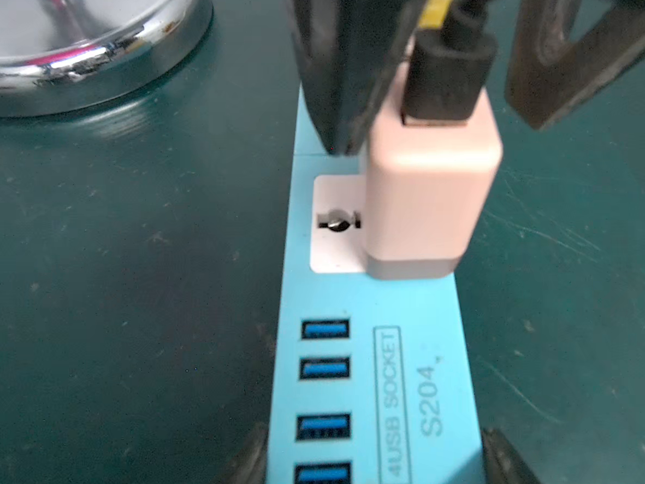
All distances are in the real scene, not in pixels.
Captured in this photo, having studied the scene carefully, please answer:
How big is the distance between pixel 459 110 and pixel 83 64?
0.183 meters

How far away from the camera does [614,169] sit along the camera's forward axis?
0.145 m

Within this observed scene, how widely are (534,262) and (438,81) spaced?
0.094m

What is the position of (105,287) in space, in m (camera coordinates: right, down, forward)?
(-0.073, 0.015, 0.140)

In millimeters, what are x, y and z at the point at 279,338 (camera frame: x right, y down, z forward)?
(-10, 22, 91)

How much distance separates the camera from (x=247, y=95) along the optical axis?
0.614 feet

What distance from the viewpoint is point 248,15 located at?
22.2 centimetres

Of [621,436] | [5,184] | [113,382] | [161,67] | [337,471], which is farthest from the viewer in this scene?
[161,67]

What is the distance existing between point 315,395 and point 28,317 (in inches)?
4.28

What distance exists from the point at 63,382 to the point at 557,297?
16.3 centimetres

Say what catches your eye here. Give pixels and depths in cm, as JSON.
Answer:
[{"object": "pale pink block-shaped plastic adapter", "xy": [426, 194], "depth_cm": 7.3}, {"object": "short light-blue rectangular power strip", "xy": [426, 308], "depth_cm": 9.1}]

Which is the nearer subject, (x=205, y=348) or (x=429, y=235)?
(x=429, y=235)

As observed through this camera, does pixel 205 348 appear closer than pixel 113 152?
Yes

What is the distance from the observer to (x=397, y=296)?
9.3cm

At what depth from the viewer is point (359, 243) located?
0.102m

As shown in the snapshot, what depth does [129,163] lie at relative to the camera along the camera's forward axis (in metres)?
0.171

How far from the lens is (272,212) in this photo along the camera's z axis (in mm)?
150

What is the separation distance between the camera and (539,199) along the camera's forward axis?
0.140 meters
